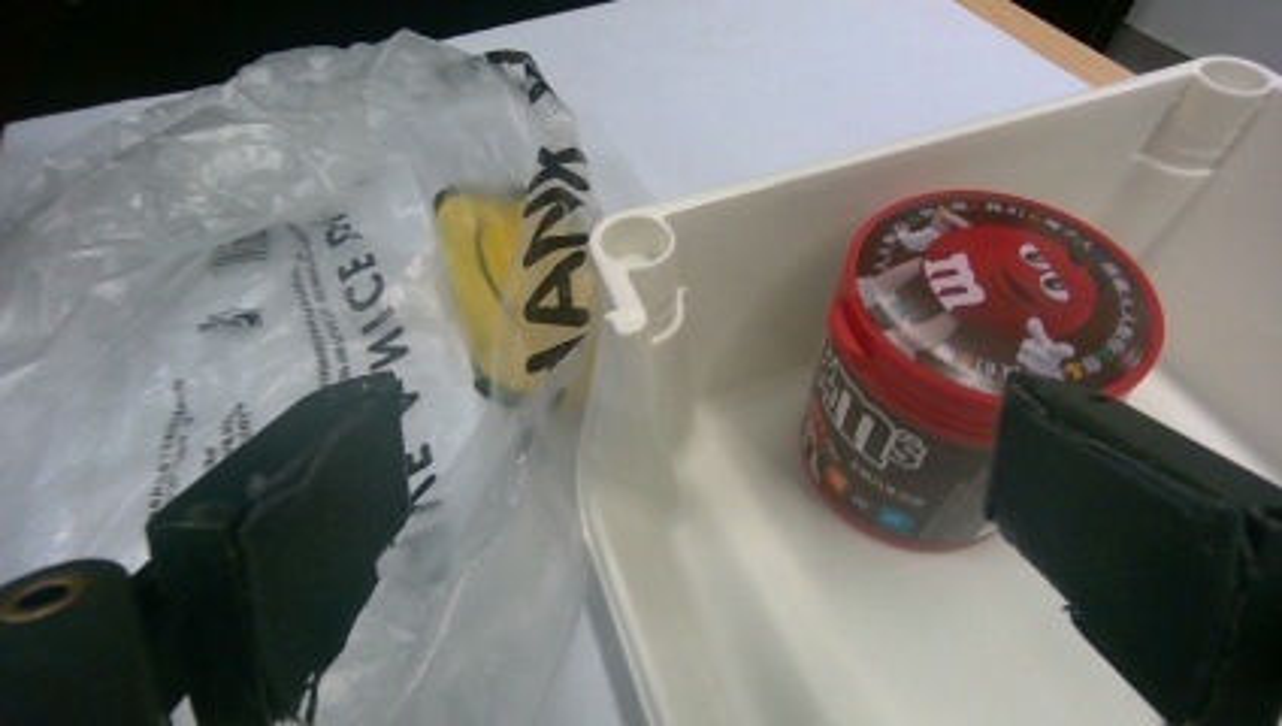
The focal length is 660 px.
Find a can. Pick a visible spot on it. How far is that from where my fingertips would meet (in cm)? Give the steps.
Where the fingertips would meet: at (691, 400), depth ≈ 11.2 cm
Can: at (990, 288), depth ≈ 13.7 cm
Forward = object depth − fingertip depth = 13.7 − 11.2 = 2.5 cm
Right of the fingertips ≈ 6.5 cm
Down from the fingertips ≈ -2.2 cm
Distance = √(forward² + right² + down²) = √(2.5² + 6.5² + (-2.2)²) = 7.3 cm
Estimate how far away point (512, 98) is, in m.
0.243
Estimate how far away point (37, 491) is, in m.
0.194
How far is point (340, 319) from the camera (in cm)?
23.2
